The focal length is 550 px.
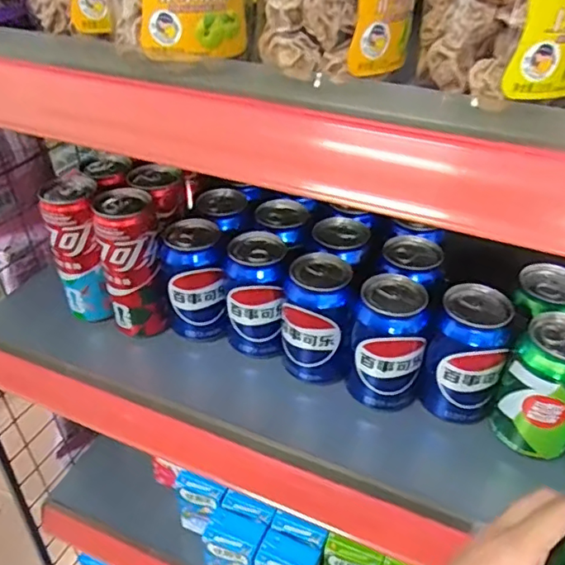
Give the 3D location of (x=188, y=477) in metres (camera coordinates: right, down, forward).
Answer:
(-0.118, 0.246, 0.697)

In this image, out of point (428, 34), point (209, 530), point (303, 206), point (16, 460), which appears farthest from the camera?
point (16, 460)

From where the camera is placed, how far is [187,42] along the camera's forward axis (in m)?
0.290

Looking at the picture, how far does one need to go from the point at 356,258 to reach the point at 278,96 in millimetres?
226

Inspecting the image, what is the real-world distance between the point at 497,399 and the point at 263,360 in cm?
21.8

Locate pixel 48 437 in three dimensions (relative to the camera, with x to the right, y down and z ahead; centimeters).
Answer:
(-32.0, 21.2, 75.9)

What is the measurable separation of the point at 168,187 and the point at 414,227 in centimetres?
24.4

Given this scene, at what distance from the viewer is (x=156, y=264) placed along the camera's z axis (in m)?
0.528

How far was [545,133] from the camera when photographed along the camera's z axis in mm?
287

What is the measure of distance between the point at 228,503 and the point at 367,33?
566 millimetres

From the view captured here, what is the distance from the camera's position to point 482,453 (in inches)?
19.90

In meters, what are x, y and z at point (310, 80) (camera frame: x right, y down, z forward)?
(0.015, -0.106, 0.291)

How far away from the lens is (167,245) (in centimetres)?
51.2

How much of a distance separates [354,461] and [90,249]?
339 millimetres

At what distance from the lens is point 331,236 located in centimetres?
52.7

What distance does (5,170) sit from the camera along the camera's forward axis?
607 mm

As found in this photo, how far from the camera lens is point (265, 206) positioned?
0.559m

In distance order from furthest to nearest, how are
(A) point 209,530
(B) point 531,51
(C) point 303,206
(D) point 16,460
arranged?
(D) point 16,460
(A) point 209,530
(C) point 303,206
(B) point 531,51

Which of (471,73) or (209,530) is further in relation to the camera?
(209,530)

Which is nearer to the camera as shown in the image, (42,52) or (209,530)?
(42,52)

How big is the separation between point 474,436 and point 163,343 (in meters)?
0.317

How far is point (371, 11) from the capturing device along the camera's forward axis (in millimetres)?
259

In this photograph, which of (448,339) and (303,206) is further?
(303,206)
